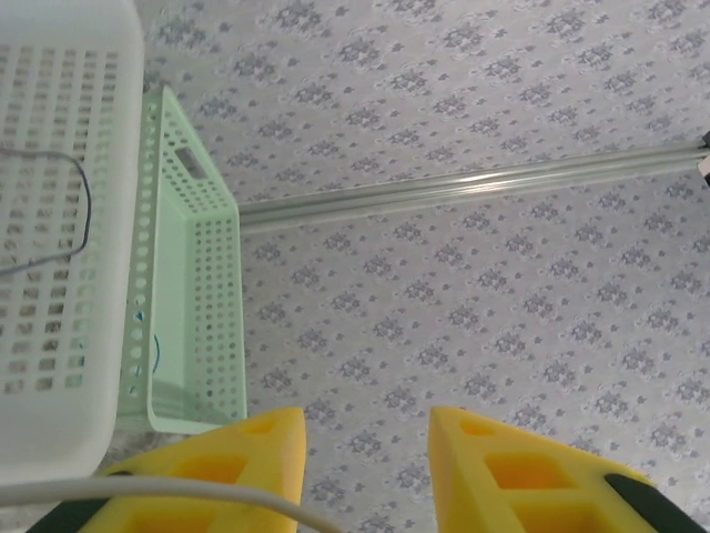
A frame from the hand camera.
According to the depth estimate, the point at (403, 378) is 705 mm from the camera.
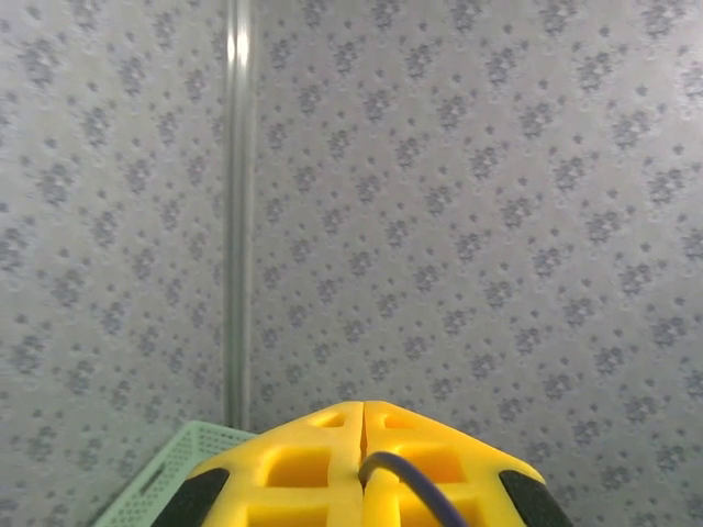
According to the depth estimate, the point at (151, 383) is 702 mm from the camera.
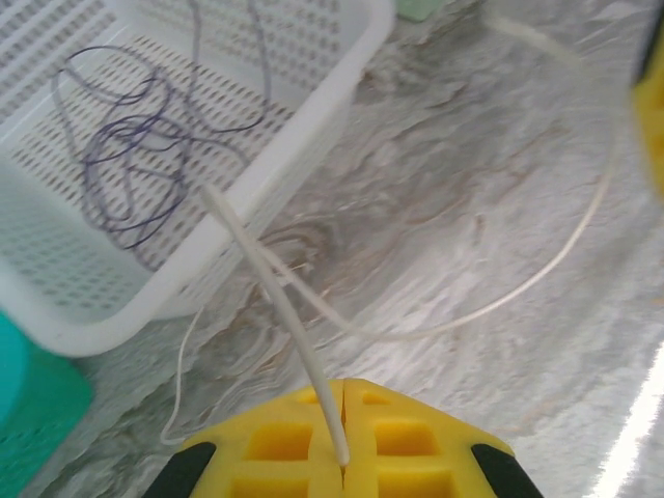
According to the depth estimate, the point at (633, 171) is 282 mm from the camera.
